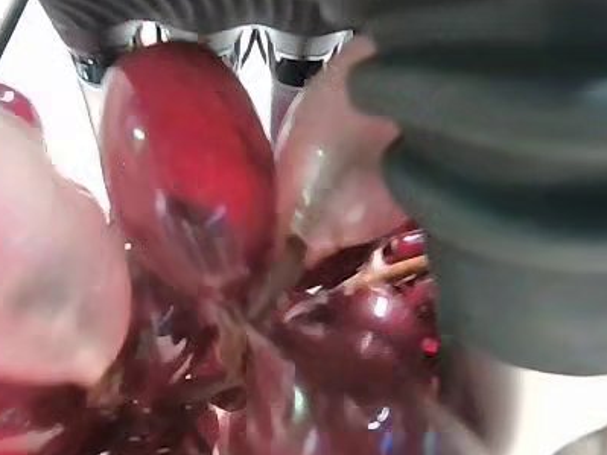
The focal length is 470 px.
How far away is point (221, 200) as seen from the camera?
8.9cm

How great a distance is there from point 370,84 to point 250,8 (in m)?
0.031

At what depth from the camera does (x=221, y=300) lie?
0.307 feet

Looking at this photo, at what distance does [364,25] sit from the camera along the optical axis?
65 mm

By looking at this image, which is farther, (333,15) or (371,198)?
(371,198)

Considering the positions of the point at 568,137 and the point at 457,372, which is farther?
the point at 457,372

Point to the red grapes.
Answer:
(142, 400)

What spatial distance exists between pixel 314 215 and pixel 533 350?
44 mm

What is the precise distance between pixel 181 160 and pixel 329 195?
28 mm

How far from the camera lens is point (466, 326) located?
0.071 meters

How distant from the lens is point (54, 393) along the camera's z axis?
77 mm

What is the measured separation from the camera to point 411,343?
9.6 centimetres

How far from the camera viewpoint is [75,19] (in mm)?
91

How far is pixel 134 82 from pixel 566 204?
0.073 meters

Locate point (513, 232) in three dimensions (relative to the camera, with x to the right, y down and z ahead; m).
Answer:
(0.024, 0.001, 0.058)

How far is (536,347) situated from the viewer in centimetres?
6.6

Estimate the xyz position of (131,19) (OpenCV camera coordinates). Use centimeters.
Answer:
(-3.3, -3.9, 9.2)
